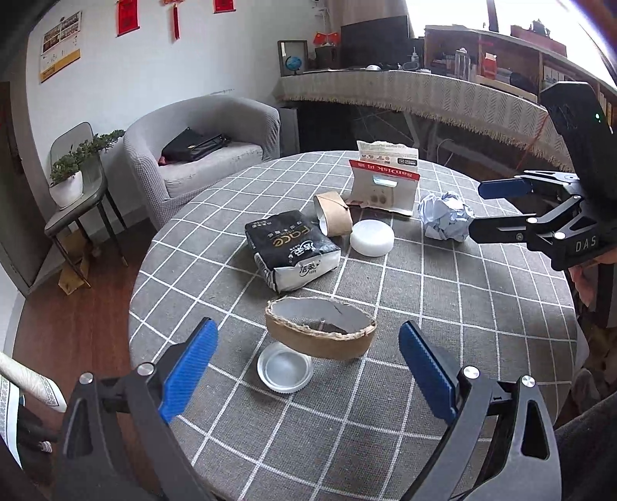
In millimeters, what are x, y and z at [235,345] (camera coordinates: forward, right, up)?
(139, -45, -57)

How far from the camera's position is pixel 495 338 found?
12.0cm

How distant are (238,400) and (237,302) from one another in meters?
0.07

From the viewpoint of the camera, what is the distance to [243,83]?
122.4 cm

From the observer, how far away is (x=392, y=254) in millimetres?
192

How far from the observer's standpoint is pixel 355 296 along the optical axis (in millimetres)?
163

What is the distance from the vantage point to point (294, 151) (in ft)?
4.97

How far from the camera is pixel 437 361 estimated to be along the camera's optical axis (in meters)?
0.07

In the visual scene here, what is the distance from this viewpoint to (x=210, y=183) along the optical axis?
90.9cm

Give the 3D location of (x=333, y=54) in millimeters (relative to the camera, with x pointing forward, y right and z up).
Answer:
(1224, 192, 1425)

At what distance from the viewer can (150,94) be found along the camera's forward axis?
0.92 m

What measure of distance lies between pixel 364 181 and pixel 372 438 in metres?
0.24

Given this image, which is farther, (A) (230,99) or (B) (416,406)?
(A) (230,99)

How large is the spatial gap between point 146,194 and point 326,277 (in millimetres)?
895

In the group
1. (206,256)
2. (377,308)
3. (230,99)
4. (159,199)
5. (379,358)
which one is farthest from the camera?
(230,99)

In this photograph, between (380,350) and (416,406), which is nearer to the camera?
(416,406)

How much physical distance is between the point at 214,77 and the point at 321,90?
2.283 feet

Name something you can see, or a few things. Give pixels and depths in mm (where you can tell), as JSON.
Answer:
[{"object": "clear plastic lid", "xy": [284, 368]}, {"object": "grey checked cloth", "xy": [443, 308], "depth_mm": 147}, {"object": "torn white card package", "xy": [383, 185], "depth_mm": 249}, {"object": "black tissue pack", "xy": [291, 248], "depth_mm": 170}, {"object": "cloth-covered desk", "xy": [424, 92], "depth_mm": 649}, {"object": "white round lid", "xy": [371, 236], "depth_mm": 194}]
